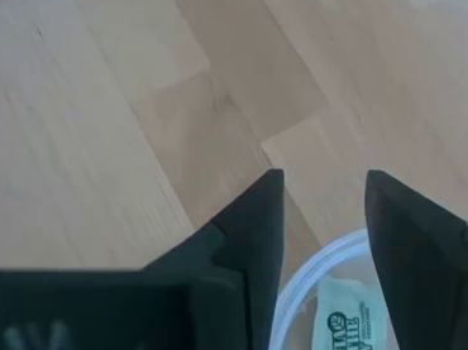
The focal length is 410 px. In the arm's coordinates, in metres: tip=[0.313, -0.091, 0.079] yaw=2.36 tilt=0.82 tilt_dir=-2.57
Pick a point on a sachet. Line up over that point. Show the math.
Sachet: pixel (339, 331)
Where the gripper would land: (267, 251)
Gap right in the image: about 0.033 m
Gap up in the image: about -0.032 m
Image right, in the arm's axes = (cos(yaw), sin(yaw)) = (cos(2.36), sin(2.36)) = (-0.710, 0.704)
Image up, in the arm's axes = (-sin(yaw), cos(yaw)) = (-0.704, -0.710)
Move = gap right * image right + gap up * image up = 0.033 * (-0.710, 0.704) + (-0.032) * (-0.704, -0.710) = (-0.001, 0.046) m
New position = tip + move = (0.313, -0.091) + (-0.001, 0.046) = (0.312, -0.045) m
Distance to move = sqrt((-0.001)^2 + 0.046^2) = 0.046 m
Lined up already (within 0.02 m)? 0.046 >= 0.02, so no
